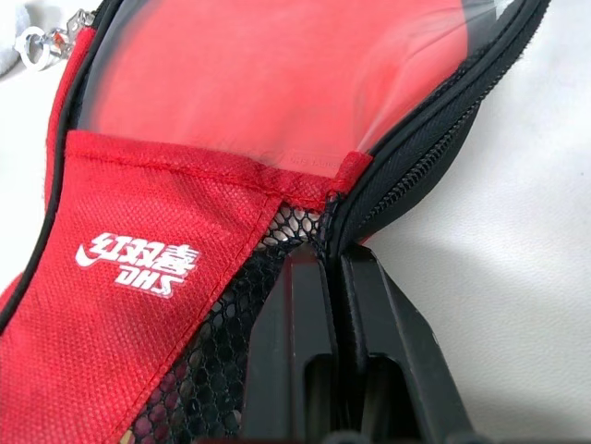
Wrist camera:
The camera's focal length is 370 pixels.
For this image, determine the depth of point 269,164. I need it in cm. 11.7 cm.
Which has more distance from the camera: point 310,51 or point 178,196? Point 310,51.
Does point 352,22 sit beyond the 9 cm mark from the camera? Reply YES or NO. YES.
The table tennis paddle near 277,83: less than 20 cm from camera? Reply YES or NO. YES.
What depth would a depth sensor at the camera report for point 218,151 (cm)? 11.7 cm.
